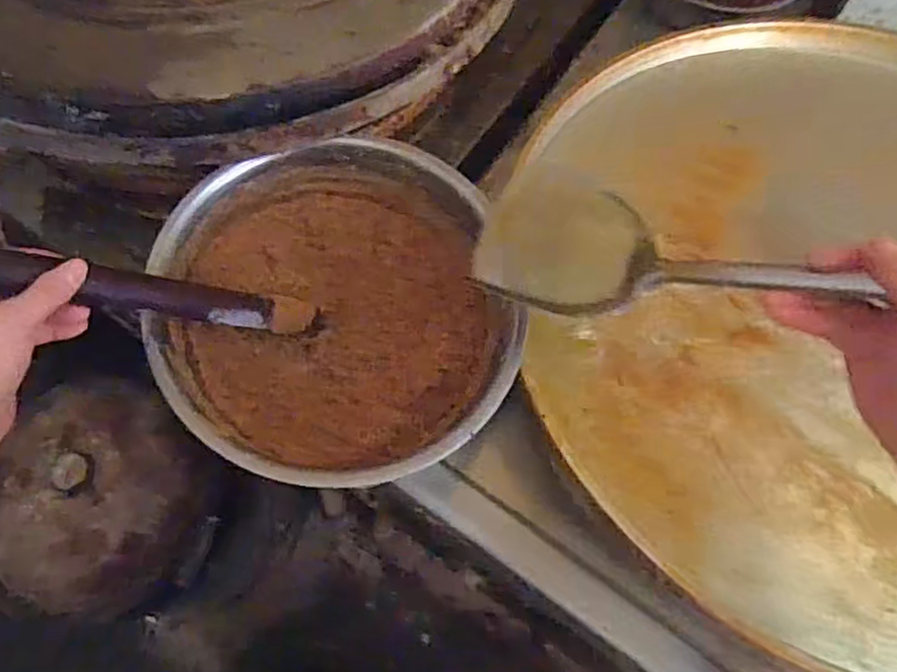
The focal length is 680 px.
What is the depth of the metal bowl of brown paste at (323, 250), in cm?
52.0
